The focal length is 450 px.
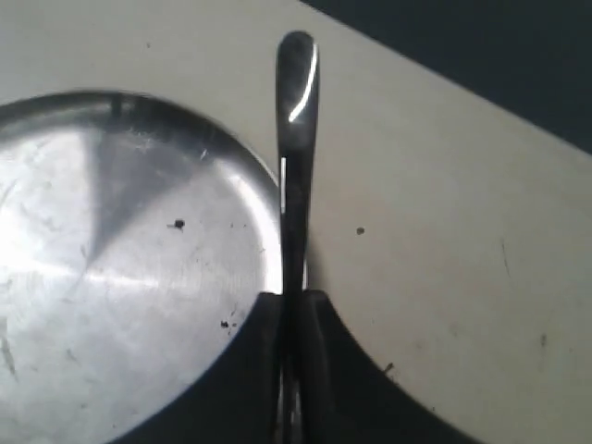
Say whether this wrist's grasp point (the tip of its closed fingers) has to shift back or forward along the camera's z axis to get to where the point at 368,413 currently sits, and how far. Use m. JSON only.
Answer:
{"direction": "back", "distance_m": 0.054}

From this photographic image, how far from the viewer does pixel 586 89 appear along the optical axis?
0.383 meters

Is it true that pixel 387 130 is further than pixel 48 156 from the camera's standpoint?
Yes

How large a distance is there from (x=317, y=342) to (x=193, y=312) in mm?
193

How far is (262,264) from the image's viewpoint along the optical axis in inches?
11.31

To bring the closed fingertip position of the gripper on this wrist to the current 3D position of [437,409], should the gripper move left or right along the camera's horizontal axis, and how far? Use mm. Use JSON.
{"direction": "right", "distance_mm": 80}

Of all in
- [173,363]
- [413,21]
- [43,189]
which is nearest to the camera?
[173,363]

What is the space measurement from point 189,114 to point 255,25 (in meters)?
0.128

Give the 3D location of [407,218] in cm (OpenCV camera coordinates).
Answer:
(7.9, 1.1, 32.1)

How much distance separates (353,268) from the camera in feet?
0.972

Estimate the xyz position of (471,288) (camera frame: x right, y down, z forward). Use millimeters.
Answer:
(116, 56, 300)

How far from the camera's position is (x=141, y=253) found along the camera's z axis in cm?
28.1

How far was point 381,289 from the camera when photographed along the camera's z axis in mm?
292

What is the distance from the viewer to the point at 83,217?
0.945 feet

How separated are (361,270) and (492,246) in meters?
0.098

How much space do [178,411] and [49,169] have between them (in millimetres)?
278

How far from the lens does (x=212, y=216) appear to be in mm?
300

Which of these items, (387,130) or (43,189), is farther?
(387,130)

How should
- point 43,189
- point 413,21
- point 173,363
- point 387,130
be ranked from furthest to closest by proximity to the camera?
point 413,21, point 387,130, point 43,189, point 173,363

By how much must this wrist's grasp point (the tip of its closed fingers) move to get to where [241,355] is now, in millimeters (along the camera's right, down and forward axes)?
(-9, -4, -36)

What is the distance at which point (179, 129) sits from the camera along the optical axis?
1.064 feet

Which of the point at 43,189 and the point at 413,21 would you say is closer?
the point at 43,189

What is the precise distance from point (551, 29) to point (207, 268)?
1.093 ft

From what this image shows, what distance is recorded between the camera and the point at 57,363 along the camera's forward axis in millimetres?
243

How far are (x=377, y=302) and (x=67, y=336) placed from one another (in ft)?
0.590

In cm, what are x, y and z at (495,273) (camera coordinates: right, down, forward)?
(13.5, 4.7, 30.8)

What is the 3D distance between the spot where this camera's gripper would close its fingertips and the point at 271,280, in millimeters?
163
